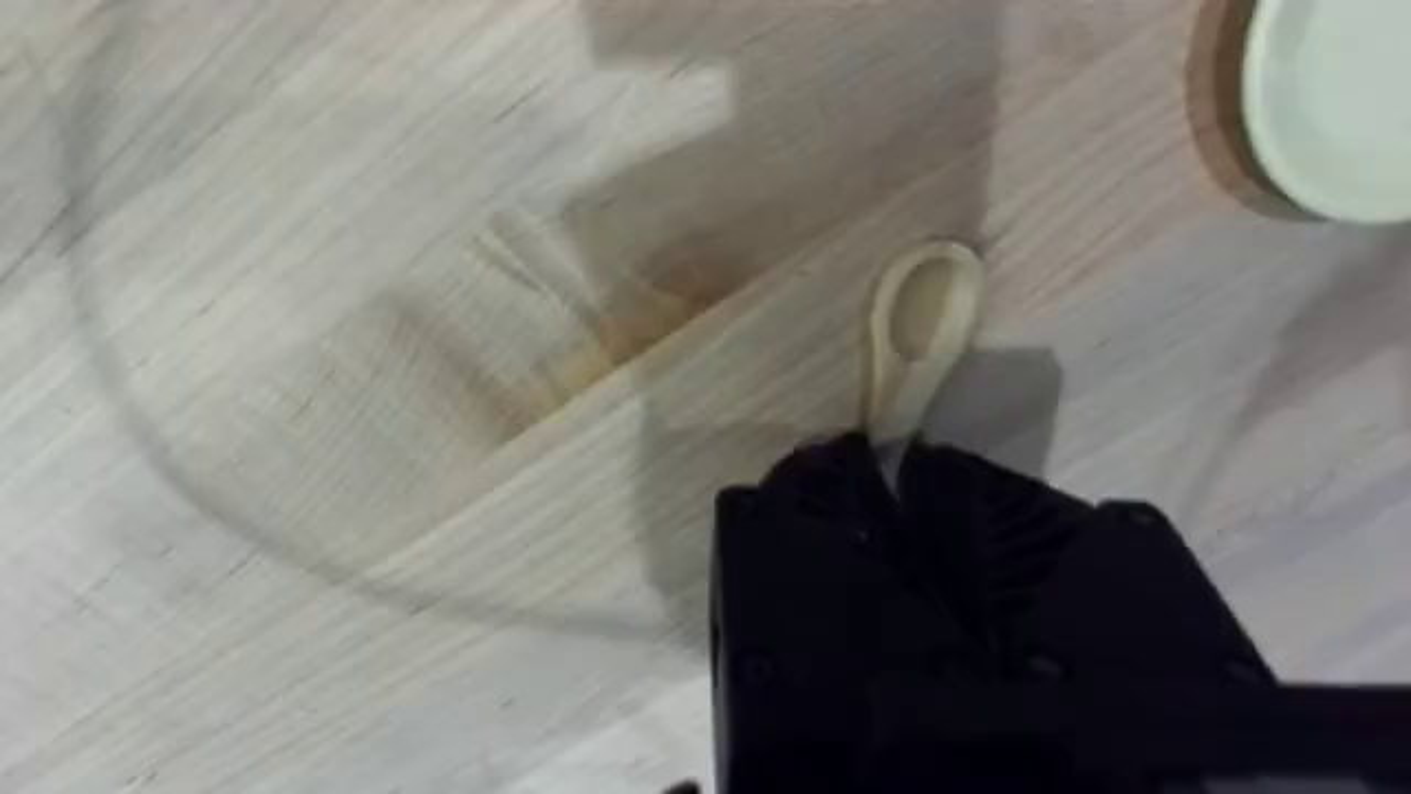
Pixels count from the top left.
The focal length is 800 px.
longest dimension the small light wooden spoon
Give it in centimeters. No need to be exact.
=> about 5 cm
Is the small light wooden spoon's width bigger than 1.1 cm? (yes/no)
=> yes
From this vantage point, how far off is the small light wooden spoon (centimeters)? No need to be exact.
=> about 19 cm
